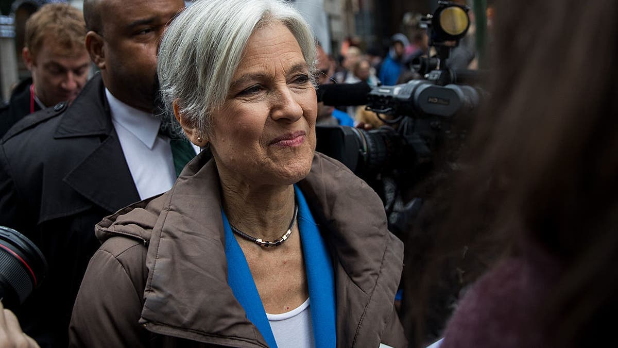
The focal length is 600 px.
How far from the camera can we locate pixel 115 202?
80.3 inches

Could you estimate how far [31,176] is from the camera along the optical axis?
6.72 ft

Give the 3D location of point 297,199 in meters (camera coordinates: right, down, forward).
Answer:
(-0.03, 0.08, 1.87)

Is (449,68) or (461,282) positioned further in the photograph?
(449,68)

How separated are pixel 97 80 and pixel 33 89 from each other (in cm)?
117

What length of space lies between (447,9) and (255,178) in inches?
52.4

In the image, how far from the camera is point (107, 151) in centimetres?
213

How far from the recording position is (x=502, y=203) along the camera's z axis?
632 mm

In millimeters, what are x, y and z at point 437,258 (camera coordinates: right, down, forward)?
(155, 101, 730)

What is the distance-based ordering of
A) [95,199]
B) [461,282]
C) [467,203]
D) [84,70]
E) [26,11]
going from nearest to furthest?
[467,203], [461,282], [95,199], [84,70], [26,11]

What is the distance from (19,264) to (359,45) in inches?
495

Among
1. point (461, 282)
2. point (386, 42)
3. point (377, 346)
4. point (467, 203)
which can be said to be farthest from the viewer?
point (386, 42)

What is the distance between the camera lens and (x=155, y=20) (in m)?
2.24

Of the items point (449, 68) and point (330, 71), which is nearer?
point (449, 68)

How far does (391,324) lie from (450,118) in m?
0.85

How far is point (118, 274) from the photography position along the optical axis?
1.44 metres

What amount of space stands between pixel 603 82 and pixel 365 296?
117 centimetres

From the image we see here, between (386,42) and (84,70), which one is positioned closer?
(84,70)

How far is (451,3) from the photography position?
2.58 metres

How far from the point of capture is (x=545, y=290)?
641 millimetres

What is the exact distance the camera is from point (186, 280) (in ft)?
4.62

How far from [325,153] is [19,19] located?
42.6 ft

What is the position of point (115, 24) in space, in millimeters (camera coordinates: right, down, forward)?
(-720, -555, 2246)
